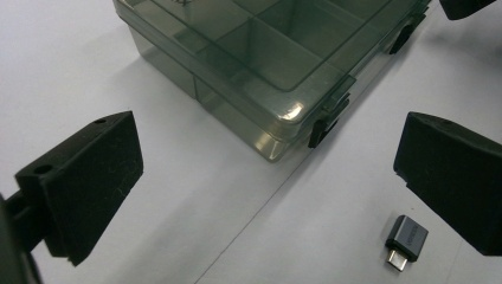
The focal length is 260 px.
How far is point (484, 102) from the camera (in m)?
0.193
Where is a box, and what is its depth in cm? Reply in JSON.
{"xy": [276, 60], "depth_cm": 13.2}
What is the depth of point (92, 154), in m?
0.066
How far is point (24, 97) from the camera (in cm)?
15.9
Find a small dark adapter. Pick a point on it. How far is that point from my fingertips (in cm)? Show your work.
Where the fingertips would meet: pixel (262, 130), depth: about 10.8 cm
Small dark adapter: pixel (409, 233), depth: about 13.1 cm
Ahead = object depth - fingertip depth = 13.1 - 10.8 = 2.3 cm
Right of the fingertips: about 7.7 cm
Down from the fingertips: about 5.2 cm
Straight-line distance = sqrt(ahead^2 + right^2 + down^2) = sqrt(2.3^2 + 7.7^2 + 5.2^2) = 9.6 cm
